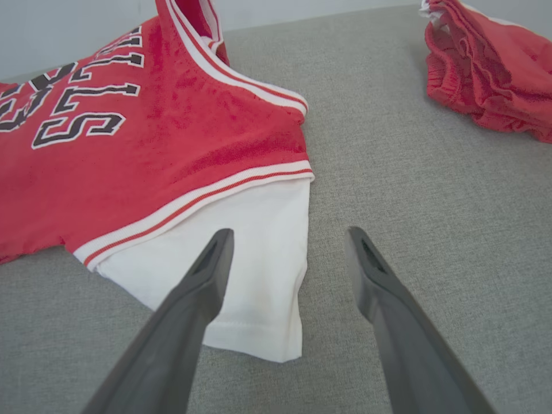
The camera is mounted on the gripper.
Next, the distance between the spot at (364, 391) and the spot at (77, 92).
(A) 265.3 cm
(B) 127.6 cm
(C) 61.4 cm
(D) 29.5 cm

(D) 29.5 cm

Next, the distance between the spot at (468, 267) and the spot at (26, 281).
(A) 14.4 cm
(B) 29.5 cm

(B) 29.5 cm

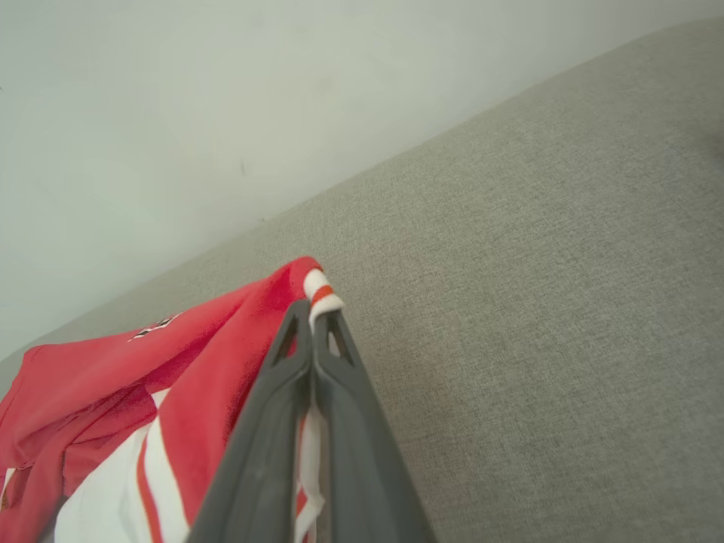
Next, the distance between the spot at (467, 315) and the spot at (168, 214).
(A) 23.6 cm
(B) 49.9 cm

(B) 49.9 cm

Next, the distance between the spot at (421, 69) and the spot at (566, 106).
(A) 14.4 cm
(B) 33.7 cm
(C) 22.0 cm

(C) 22.0 cm

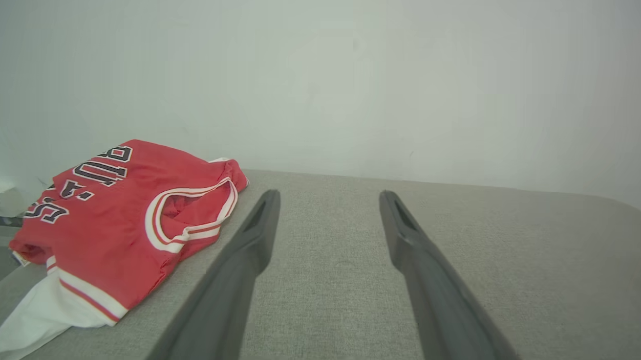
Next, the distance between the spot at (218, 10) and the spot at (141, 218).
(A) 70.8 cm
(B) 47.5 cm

(B) 47.5 cm

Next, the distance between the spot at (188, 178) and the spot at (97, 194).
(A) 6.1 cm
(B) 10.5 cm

(B) 10.5 cm

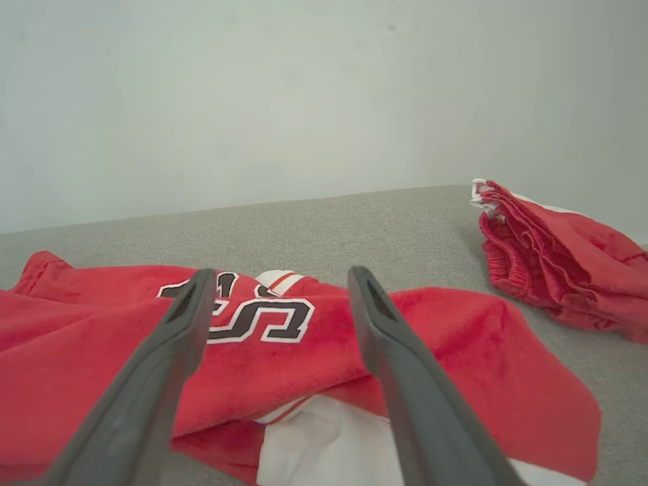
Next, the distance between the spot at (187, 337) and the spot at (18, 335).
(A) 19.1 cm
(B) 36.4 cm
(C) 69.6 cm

(A) 19.1 cm

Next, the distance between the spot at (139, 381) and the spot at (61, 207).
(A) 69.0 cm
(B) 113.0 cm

(A) 69.0 cm

